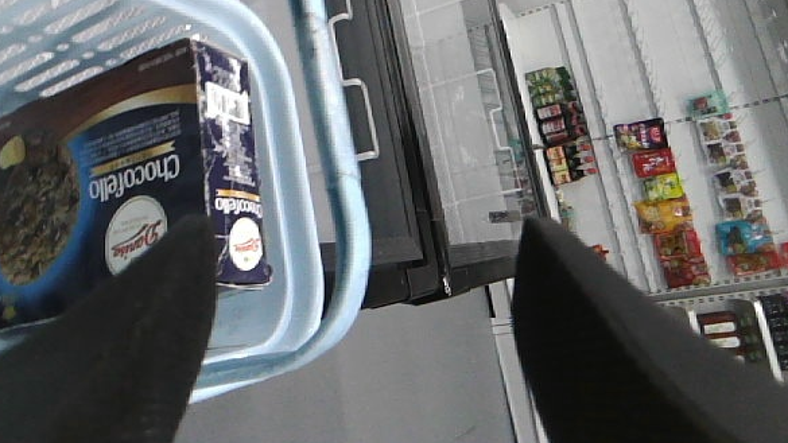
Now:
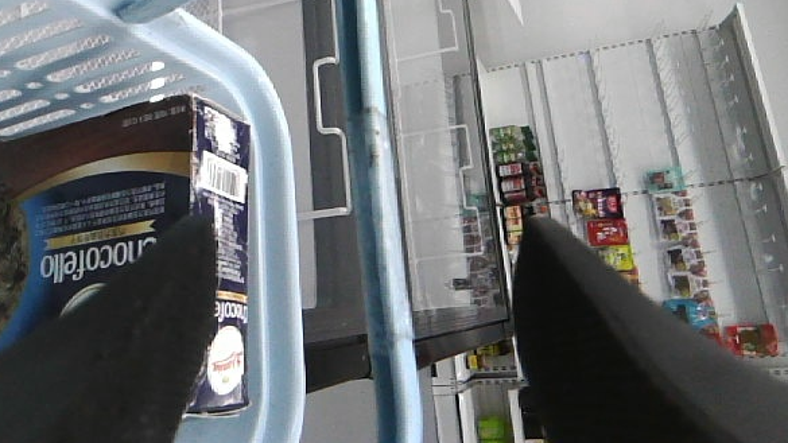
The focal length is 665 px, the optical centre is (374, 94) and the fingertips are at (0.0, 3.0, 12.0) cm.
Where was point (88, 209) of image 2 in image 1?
[120, 140]
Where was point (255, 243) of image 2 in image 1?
[265, 158]
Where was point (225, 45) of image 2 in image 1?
out of view
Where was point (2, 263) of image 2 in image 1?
[58, 192]
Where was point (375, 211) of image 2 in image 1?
[317, 88]
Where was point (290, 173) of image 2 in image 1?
[291, 101]
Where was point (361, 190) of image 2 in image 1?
[305, 75]
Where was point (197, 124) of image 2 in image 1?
[198, 61]
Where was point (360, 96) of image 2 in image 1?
[300, 6]
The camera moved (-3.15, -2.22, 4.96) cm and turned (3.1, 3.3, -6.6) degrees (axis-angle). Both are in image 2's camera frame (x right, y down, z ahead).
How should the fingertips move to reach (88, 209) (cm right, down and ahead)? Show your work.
Match in image 1: (120, 140)
Lens distortion: small
Corrected for the turn = (120, 140) rotated by (-3.1, -3.3, 6.6) degrees = (68, 145)
Disparity in y = 145 - 209 = -64 px
Pixels from centre = 145 - 94 = 51 px
Depth = (focal length · move down - pixels from centre · move ahead) / disparity = (665 · (-2.22) - 51 · 4.96) / (-64) = (-1476.3 - 252.96) / (-64) = -1729.26 / (-64) = 27.0 cm
Right of the camera = (x - centre x) · depth / focal length = (88 - 374) · 27.0 / 665 = -11.6 cm
Down from the camera = (y - centre y) · depth / focal length = (209 - 94) · 27.0 / 665 = 4.7 cm
Offset = (right, down, depth) - fingertips = (-11.6, 4.7, 27.0) - (0.0, 3.0, 12.0) = (-11.6, 1.7, 15.0) cm
Would closing now pinch that exact spot? no
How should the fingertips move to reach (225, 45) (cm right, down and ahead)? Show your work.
Match in image 1: out of view, so can't triangulate
Depth by eye ≈ 30.9 cm
Right of the camera = (x - centre x) · depth / focal length = (225 - 374) · 30.9 / 665 = -6.9 cm
Down from the camera = (y - centre y) · depth / focal length = (45 - 94) · 30.9 / 665 = -2.3 cm
Offset = (right, down, depth) - fingertips = (-6.9, -2.3, 30.9) - (0.0, 3.0, 12.0) = (-6.9, -5.3, 18.9) cm
Would closing now pinch that exact spot? no
